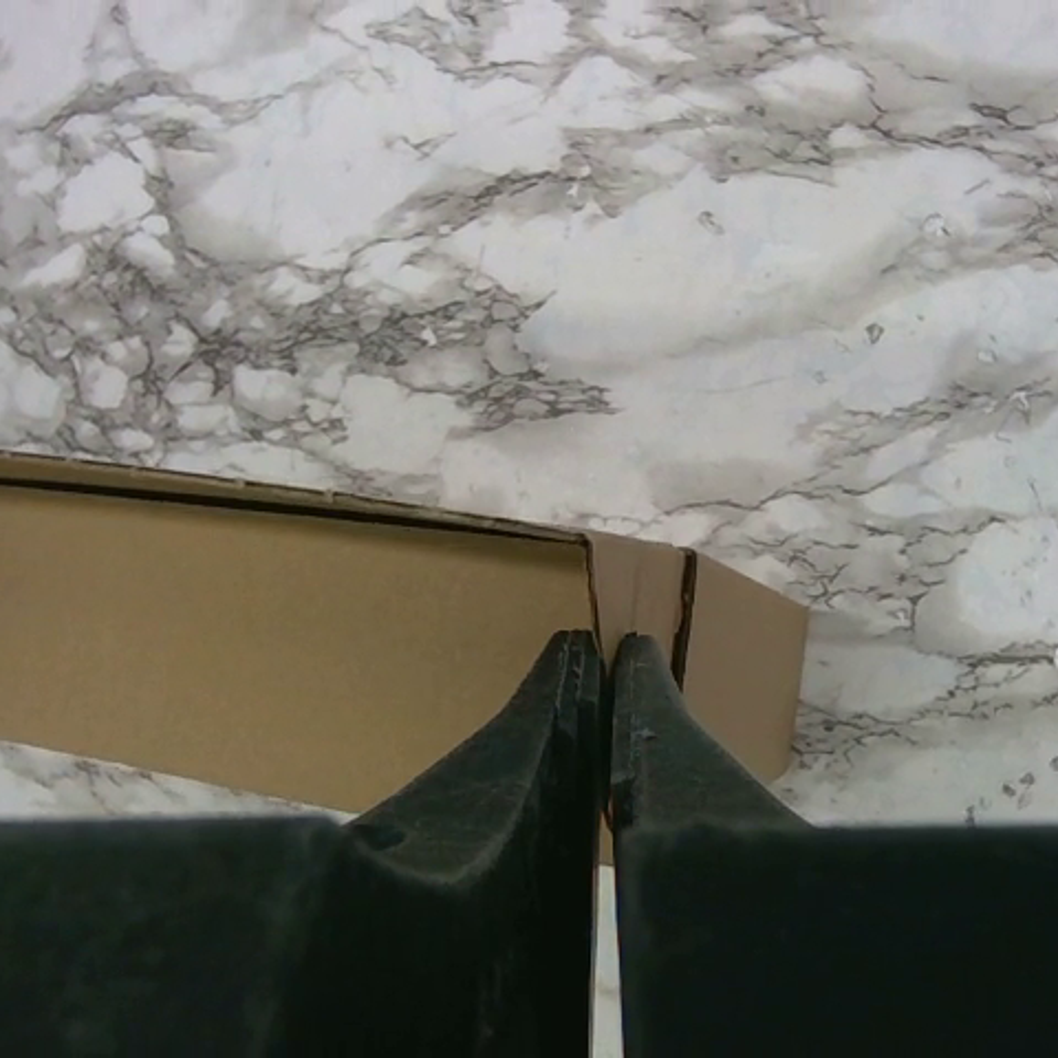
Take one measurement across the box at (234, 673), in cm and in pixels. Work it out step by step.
Actual size ≈ 6.4 cm
Endpoints: (218, 784), (263, 485)
Size in pixels = √((263 − 218)² + (784 − 485)²) = 302 px
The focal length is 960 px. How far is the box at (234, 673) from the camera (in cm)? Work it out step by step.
Distance from the camera = focal length × actual size / size in pixels = 960 × 6.4 / 302 = 20.3 cm
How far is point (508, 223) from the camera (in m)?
0.403
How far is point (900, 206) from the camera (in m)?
0.358
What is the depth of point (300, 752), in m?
0.197
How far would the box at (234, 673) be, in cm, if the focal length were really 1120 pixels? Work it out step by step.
Distance from the camera = focal length × actual size / size in pixels = 1120 × 6.4 / 302 = 23.7 cm
